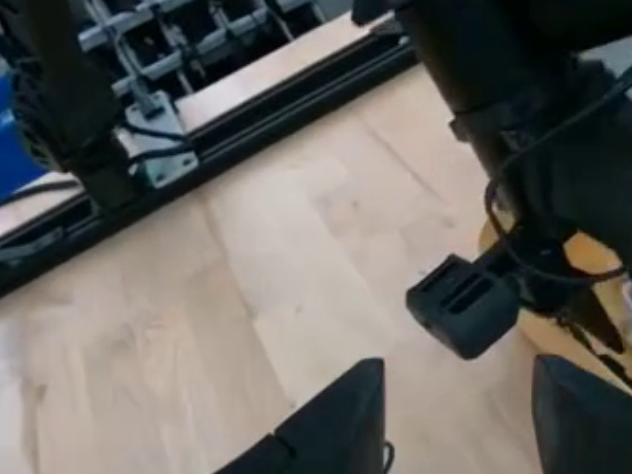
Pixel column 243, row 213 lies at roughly 59.9 cm from the camera.
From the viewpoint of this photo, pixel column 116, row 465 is 45.2 cm away.
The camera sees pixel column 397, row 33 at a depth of 68.2 cm.
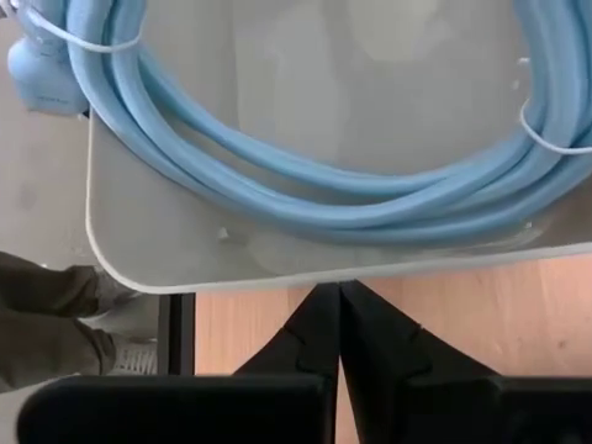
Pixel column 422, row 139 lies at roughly 16.4 cm from the camera.
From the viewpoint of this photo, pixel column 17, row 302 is 87.6 cm away.
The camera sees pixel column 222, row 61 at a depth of 19.0 cm.
